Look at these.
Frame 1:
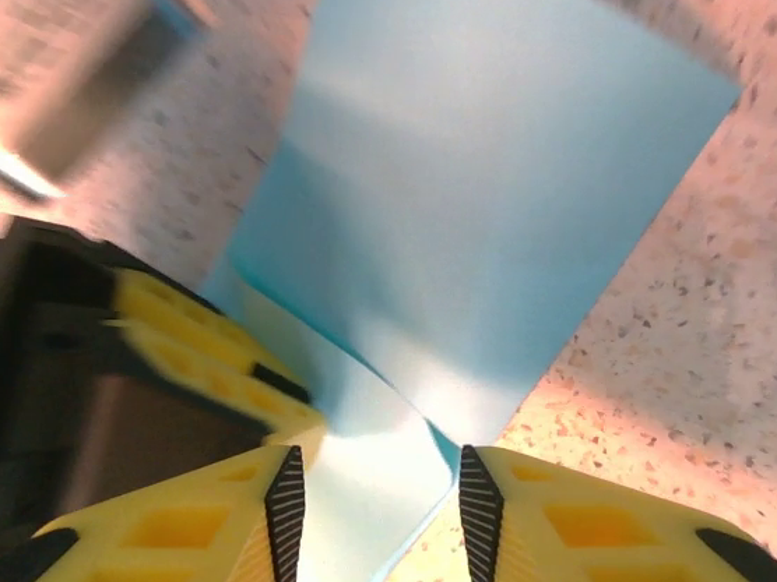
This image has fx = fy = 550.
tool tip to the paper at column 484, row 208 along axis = 59 millimeters
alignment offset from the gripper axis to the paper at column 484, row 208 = Right 25 millimeters, up 26 millimeters
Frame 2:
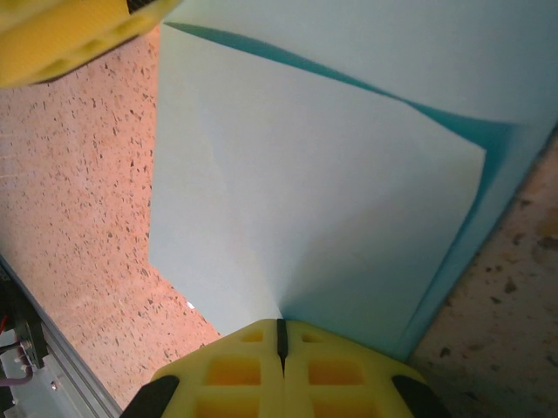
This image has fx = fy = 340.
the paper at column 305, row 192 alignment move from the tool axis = Right 4 millimeters, up 42 millimeters
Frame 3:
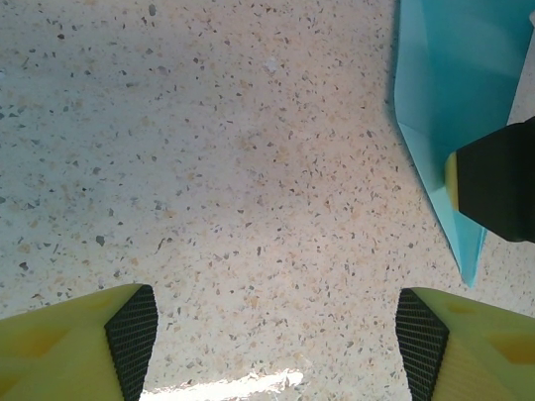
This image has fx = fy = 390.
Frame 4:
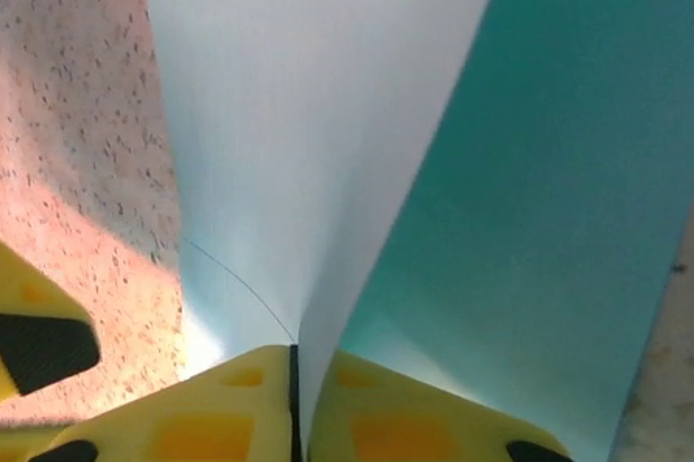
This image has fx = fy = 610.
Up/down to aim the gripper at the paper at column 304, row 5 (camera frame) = Up
